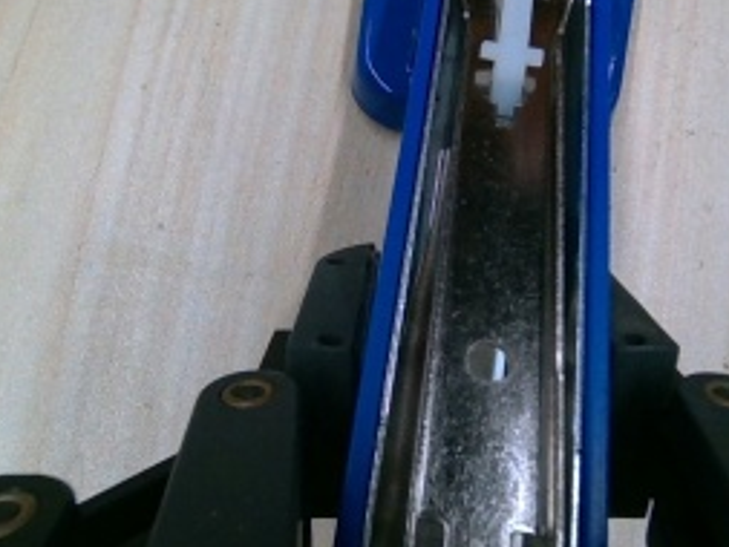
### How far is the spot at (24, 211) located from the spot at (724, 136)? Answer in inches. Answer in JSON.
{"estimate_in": 5.3}

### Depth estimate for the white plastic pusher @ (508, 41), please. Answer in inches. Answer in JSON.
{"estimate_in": 3.2}

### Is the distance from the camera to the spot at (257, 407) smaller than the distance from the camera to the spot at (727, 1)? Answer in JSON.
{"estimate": true}

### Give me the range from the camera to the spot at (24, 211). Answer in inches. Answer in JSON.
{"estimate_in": 4.8}

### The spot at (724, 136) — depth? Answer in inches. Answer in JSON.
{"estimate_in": 4.7}

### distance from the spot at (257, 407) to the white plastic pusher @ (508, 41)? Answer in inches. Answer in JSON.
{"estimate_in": 2.2}

